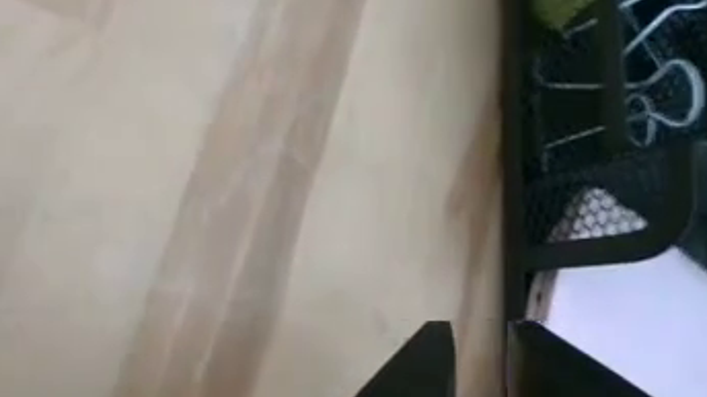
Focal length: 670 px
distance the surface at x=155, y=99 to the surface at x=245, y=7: 3 centimeters
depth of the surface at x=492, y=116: 17 centimeters
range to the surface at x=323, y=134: 14 centimeters
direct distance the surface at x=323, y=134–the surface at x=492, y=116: 5 centimeters
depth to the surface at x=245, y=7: 14 centimeters
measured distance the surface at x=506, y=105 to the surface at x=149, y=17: 9 centimeters
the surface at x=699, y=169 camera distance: 13 centimeters
